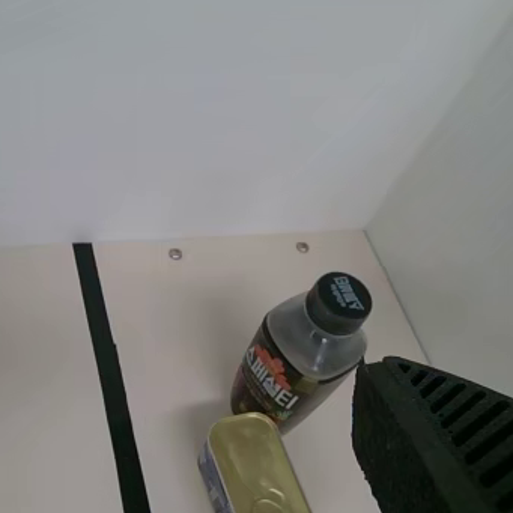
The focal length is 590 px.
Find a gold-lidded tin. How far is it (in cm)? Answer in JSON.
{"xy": [258, 482], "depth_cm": 42.2}
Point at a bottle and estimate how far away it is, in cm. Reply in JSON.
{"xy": [303, 358], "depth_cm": 39.5}
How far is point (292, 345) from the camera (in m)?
0.398
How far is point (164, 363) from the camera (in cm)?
51.4
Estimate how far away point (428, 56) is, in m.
0.480
